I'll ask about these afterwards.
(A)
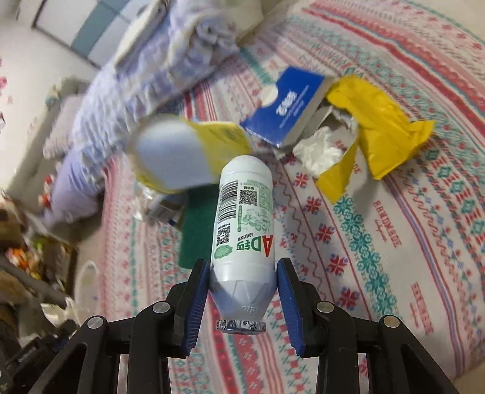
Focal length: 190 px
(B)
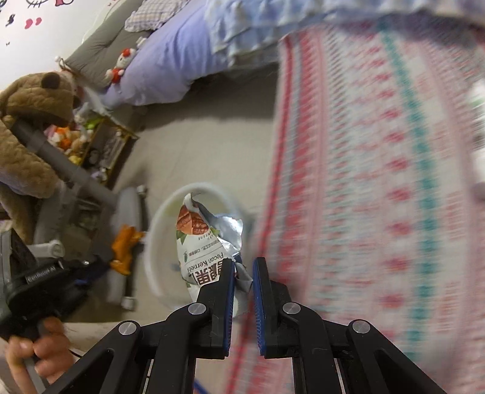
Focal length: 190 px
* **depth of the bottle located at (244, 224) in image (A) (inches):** 4.4
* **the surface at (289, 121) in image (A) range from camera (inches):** 6.4
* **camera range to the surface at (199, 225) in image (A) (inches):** 7.6
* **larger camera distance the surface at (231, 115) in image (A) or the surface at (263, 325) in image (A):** surface at (231, 115) in image (A)
